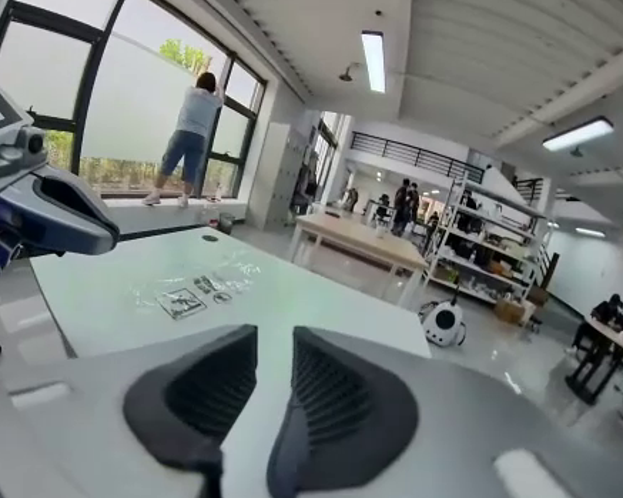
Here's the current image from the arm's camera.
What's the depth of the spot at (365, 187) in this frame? It's 5.02 metres away.
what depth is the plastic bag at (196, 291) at 0.40 metres.
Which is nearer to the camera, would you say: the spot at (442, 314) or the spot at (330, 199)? The spot at (442, 314) is the nearer one.
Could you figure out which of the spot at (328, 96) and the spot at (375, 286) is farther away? The spot at (328, 96), by depth.
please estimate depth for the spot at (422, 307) That's 2.15 metres.
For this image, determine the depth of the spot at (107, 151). Somewhere near 1.33 metres.
